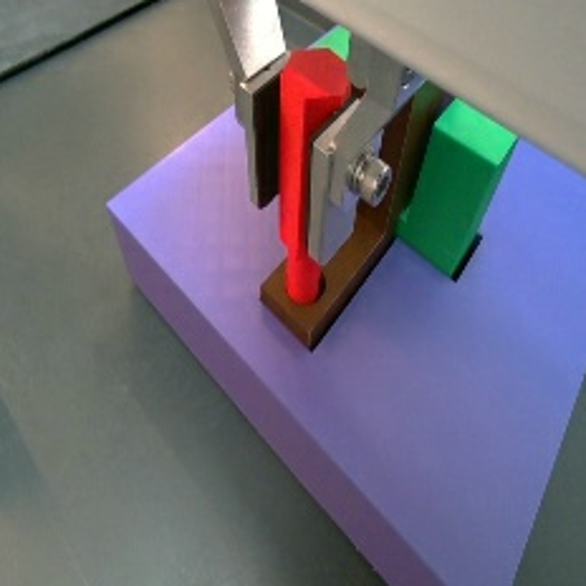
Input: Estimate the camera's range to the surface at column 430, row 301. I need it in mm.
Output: 199 mm
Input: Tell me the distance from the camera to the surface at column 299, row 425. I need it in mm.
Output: 168 mm
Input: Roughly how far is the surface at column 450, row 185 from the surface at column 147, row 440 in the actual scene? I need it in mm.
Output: 183 mm
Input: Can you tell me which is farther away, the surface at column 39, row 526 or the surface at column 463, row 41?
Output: the surface at column 39, row 526
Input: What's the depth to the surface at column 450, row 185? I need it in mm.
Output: 183 mm
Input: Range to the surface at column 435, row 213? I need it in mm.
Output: 195 mm
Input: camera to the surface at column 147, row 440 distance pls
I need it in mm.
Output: 212 mm
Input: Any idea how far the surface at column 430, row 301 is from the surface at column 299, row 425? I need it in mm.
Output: 83 mm
